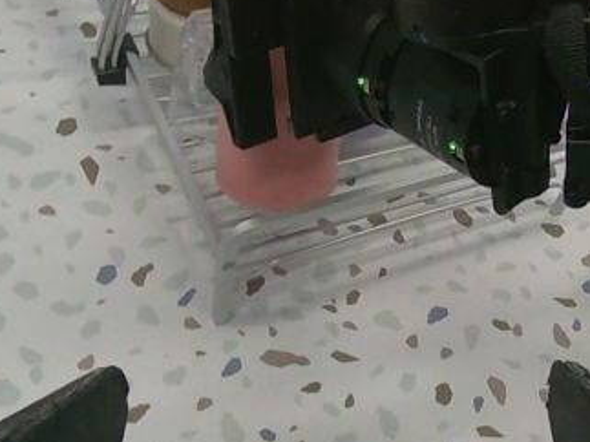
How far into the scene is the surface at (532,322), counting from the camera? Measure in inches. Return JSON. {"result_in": 19.7}
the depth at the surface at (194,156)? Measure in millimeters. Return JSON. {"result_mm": 550}
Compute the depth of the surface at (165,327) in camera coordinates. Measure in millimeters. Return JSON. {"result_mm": 458}
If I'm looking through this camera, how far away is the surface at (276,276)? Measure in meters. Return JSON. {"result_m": 0.494}
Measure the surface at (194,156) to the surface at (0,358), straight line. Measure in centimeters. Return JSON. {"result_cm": 20.0}
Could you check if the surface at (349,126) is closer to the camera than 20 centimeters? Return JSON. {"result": false}
